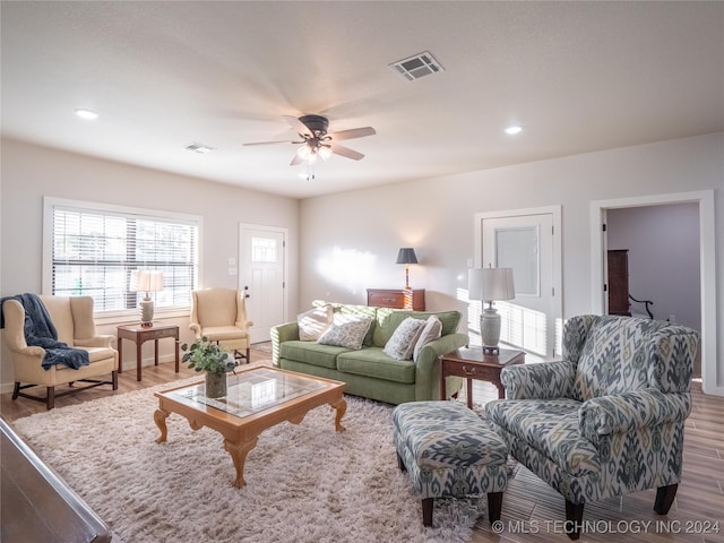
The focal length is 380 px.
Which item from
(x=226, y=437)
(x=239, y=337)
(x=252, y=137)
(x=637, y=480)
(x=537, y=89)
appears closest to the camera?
(x=637, y=480)

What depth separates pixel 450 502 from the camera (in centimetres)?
205

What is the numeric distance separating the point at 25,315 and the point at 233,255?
2719 mm

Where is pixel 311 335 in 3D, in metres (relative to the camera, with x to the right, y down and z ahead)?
(-0.56, 0.71, 4.24)

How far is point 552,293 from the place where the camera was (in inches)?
181

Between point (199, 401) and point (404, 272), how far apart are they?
12.3ft

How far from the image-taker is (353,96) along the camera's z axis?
290 centimetres

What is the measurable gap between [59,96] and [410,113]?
272 cm

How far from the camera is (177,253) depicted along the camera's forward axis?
17.6 ft

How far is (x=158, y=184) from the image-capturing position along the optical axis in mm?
5121

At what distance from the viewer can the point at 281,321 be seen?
6.87 metres

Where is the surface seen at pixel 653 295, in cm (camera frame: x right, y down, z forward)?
(490, 41, 646)

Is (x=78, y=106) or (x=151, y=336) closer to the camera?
(x=78, y=106)

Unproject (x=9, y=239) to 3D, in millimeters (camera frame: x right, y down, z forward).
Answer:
(-3607, -330, 3930)

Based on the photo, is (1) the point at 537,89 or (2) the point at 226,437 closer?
(2) the point at 226,437

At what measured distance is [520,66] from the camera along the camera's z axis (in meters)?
2.48

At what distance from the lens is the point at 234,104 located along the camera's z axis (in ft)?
9.96

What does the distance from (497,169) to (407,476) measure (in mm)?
3965

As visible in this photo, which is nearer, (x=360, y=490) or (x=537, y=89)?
(x=360, y=490)

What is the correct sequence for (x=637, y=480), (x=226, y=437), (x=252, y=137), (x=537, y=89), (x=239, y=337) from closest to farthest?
(x=637, y=480), (x=226, y=437), (x=537, y=89), (x=252, y=137), (x=239, y=337)

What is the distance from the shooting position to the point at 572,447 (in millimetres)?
1785

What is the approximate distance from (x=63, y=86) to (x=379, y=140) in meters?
2.59

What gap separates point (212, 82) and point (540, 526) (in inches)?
130
